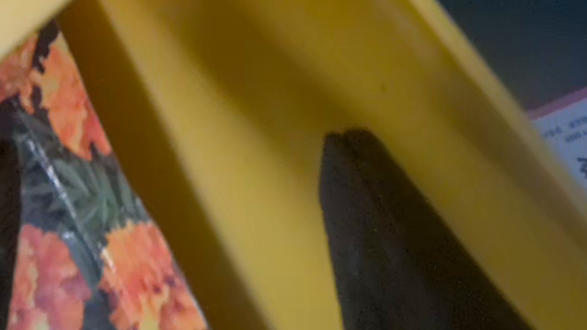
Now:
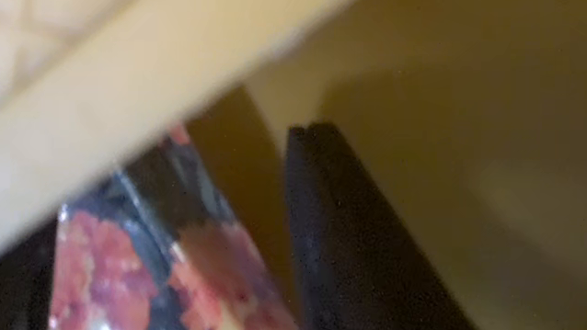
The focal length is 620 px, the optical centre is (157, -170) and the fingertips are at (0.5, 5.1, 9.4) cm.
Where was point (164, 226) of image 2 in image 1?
[95, 233]
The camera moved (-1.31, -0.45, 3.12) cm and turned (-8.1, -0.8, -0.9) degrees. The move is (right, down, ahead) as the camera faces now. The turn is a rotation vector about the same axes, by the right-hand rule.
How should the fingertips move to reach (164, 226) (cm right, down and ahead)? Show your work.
Same point in image 1: (95, 233)
Lens distortion: small
With the camera's turn undone = (95, 233) rotated by (8.1, 0.8, 0.9) degrees = (103, 117)
Disparity in y = 117 - 226 = -109 px
Pixels from centre = 117 - (-170) = 287 px
Depth = (focal length · move down - pixels from centre · move ahead) / disparity = (620 · (-0.45) - 287 · 3.12) / (-109) = (-279 - 895.44) / (-109) = -1174.44 / (-109) = 10.8 cm
Right of the camera ≈ 0.1 cm
Down from the camera ≈ 6.5 cm
From the fingertips = (right, down, depth) - fingertips = (0.1, 6.5, 10.8) - (0.5, 5.1, 9.4) = (-0.4, 1.4, 1.4) cm
If I closed now, would that point be between the fingertips? maybe
